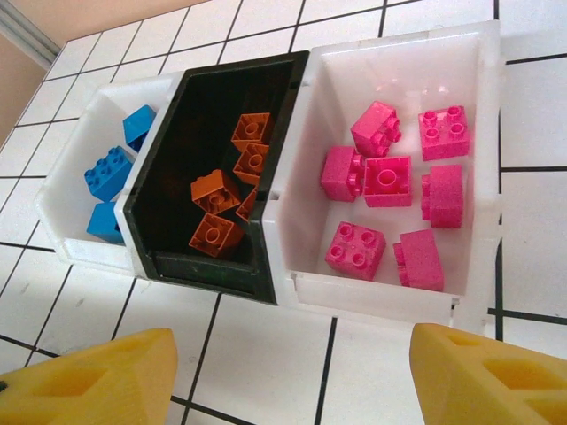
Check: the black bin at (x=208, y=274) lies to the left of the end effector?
Yes

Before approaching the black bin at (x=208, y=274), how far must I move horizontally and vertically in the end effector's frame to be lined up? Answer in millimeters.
left 57, down 81

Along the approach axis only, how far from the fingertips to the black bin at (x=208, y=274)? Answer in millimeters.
142

